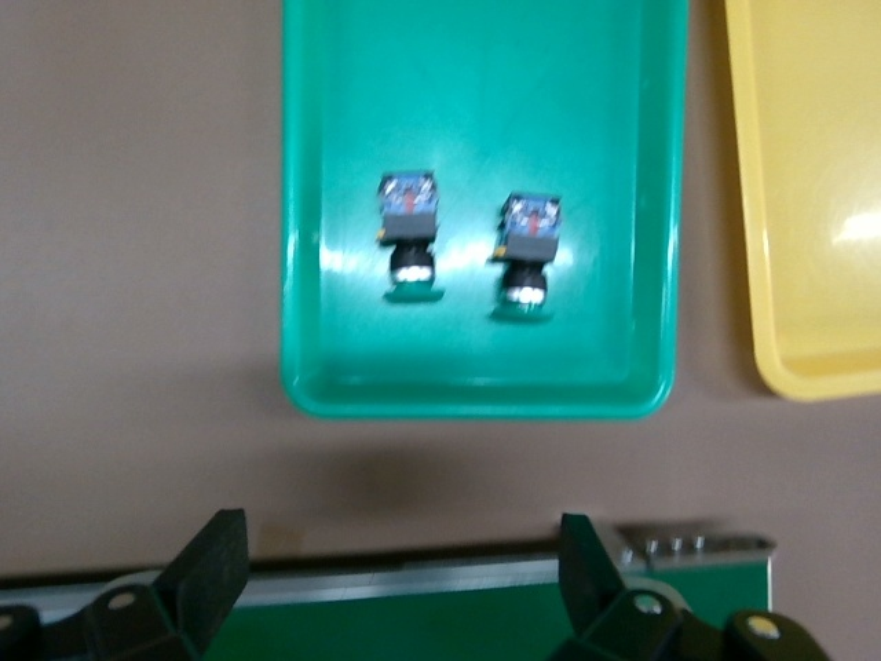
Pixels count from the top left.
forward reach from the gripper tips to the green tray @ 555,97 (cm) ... 21.5
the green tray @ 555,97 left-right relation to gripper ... right
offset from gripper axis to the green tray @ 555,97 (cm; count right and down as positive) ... [8.8, -19.4]
